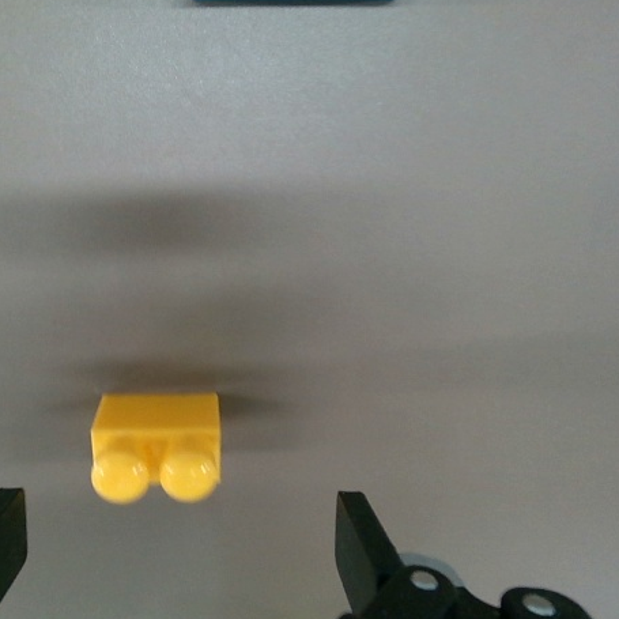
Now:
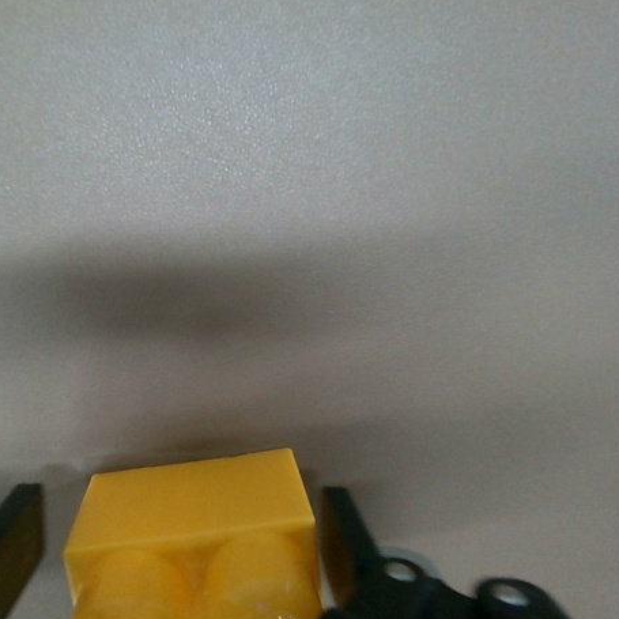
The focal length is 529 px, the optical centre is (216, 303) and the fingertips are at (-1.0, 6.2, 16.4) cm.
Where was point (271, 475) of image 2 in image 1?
[202, 405]
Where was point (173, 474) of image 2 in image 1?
[148, 400]
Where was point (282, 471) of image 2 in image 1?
[209, 404]
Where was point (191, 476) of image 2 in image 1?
[158, 403]
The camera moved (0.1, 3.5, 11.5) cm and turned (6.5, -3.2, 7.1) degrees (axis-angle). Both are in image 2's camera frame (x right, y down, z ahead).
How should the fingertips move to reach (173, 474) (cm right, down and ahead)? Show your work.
Match in image 1: (148, 400)
Lens distortion: small
Corrected for the turn = (148, 400) rotated by (-6.5, 3.2, -7.1) degrees = (193, 469)
Parallax in x = 193 - 173 = 20 px
Pixels from centre = 193 - 216 = -23 px
Depth = (focal length · move right - pixels from centre · move ahead) / parallax = (529 · 0.1 - (-23) · 11.5) / 20 = (52.9 - (-264.5)) / 20 = 317.4 / 20 = 15.9 cm
Right of the camera = (x - centre x) · depth / focal length = (173 - 216) · 15.9 / 529 = -1.3 cm
Down from the camera = (y - centre y) · depth / focal length = (474 - 303) · 15.9 / 529 = 5.1 cm
Offset = (right, down, depth) - fingertips = (-1.3, 5.1, 15.9) - (-1.0, 6.2, 16.4) = (-0.3, -1.1, -0.5) cm
Would the fingertips close on that exact spot? maybe
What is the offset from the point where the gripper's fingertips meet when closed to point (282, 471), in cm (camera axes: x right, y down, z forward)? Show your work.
Match in image 1: (209, 404)
Lens distortion: small
Corrected for the turn = (209, 404) rotated by (-6.5, 3.2, -7.1) degrees = (255, 466)
Parallax in x = 255 - 282 = -27 px
Pixels from centre = 255 - 216 = 39 px
Depth = (focal length · move right - pixels from centre · move ahead) / parallax = (529 · 0.1 - 39 · 11.5) / (-27) = (52.9 - 448.5) / (-27) = -395.6 / (-27) = 14.7 cm
Right of the camera = (x - centre x) · depth / focal length = (282 - 216) · 14.7 / 529 = 1.8 cm
Down from the camera = (y - centre y) · depth / focal length = (471 - 303) · 14.7 / 529 = 4.7 cm
Offset = (right, down, depth) - fingertips = (1.8, 4.7, 14.7) - (-1.0, 6.2, 16.4) = (2.8, -1.5, -1.7) cm
Would the fingertips close on that exact spot? maybe
